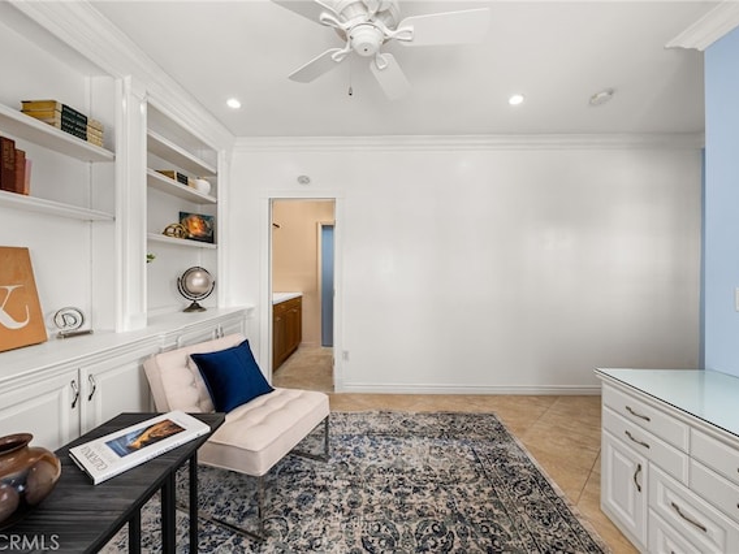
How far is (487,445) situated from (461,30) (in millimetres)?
2499

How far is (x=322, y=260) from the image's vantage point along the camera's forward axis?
5.44m

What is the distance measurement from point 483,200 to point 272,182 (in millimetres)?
2175

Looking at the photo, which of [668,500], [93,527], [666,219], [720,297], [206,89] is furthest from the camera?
[666,219]

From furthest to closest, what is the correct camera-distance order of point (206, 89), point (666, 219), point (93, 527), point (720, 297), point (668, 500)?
1. point (666, 219)
2. point (206, 89)
3. point (720, 297)
4. point (668, 500)
5. point (93, 527)

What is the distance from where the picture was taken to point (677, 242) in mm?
3310

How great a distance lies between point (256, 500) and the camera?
5.95ft

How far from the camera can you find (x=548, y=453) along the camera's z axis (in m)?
2.31

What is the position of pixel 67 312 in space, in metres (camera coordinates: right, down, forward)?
(-1.64, 0.19, 1.83)

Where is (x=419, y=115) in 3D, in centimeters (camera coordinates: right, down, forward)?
(44, -140, 289)

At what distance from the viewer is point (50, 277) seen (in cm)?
182

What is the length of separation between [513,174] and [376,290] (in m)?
1.80

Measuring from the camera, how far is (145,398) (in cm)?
200

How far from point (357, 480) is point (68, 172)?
7.96 feet

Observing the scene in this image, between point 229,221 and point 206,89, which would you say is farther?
point 229,221

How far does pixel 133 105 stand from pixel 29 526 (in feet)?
7.27

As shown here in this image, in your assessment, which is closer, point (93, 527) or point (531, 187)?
point (93, 527)

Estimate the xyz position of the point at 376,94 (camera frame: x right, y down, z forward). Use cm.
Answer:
(6, -139, 254)

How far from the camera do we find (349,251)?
344cm

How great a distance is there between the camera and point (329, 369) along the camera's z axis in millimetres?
4239

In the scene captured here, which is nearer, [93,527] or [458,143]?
[93,527]

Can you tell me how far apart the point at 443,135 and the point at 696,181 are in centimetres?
255

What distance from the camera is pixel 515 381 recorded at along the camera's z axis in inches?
133
